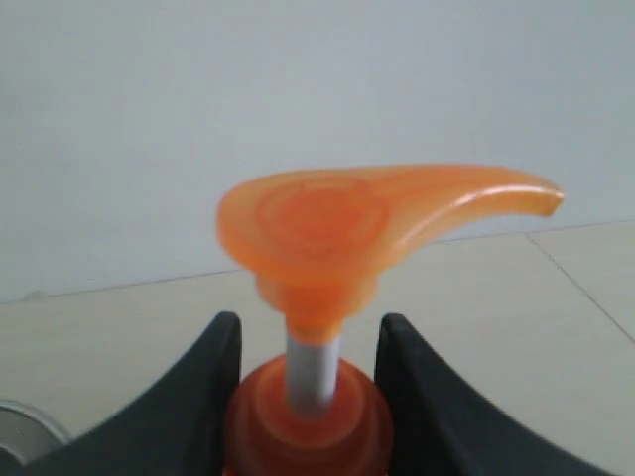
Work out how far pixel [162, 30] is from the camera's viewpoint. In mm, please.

421 mm

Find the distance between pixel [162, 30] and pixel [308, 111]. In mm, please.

149 mm

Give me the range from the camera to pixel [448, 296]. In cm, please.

55.7 cm

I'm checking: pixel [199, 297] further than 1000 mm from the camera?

No

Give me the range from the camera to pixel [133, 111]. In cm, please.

45.0 cm

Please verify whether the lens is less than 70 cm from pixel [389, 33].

Yes

